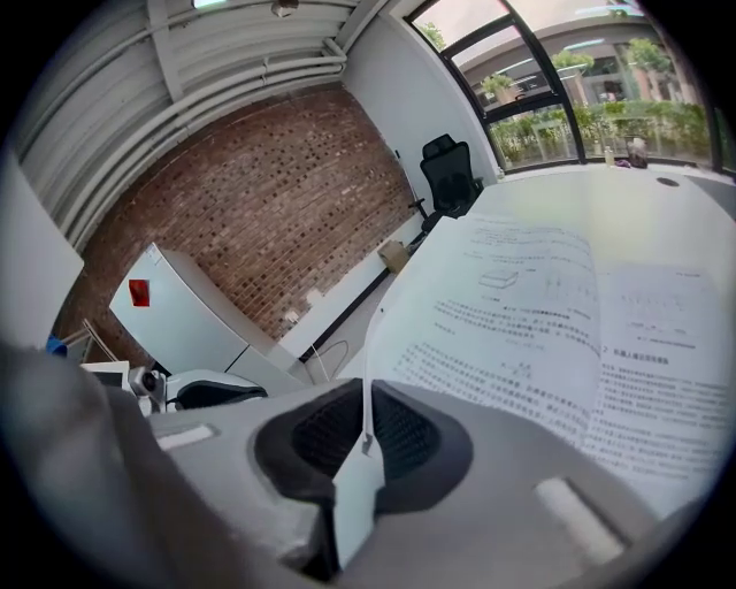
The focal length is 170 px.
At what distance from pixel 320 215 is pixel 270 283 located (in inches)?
32.87

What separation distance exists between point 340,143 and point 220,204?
56.26 inches

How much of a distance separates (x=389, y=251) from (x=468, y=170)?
3.781ft

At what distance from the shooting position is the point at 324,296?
1802 millimetres

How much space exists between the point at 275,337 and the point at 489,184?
109.03 inches

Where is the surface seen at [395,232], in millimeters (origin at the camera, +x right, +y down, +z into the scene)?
(334, -790, 2147)

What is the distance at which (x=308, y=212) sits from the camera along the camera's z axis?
158.7 cm

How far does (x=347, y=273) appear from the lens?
6.219 feet

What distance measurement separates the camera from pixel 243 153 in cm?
114.4

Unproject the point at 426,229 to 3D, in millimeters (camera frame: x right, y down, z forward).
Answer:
(477, -543, 1365)

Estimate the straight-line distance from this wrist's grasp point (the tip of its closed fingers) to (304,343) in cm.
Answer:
184.1

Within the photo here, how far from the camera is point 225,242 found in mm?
1245

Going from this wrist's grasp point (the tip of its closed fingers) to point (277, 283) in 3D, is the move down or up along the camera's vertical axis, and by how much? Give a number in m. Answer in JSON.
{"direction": "up", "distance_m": 0.157}

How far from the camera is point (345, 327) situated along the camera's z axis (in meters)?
1.82

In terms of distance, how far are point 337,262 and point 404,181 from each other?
1.49 m

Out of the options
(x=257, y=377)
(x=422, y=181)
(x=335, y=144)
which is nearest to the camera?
(x=257, y=377)

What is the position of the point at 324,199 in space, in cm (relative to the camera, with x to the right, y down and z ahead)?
(-45.7, -98.4, 164.4)

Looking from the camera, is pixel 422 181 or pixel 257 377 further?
pixel 422 181

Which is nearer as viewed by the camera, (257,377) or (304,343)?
(257,377)

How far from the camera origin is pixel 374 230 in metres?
2.00

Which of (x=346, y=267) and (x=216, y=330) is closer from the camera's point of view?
(x=216, y=330)

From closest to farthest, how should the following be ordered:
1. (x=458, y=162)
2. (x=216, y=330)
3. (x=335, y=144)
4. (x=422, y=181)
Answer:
(x=216, y=330) < (x=458, y=162) < (x=335, y=144) < (x=422, y=181)

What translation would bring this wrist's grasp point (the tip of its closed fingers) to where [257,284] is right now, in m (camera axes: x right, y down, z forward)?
(-1.030, -0.143, 1.342)

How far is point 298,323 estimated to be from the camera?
169.5 centimetres

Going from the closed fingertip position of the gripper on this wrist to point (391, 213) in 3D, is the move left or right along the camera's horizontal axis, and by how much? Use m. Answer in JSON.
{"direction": "right", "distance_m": 0.295}

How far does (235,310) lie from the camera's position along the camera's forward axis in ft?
4.14

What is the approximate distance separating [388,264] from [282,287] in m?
1.19
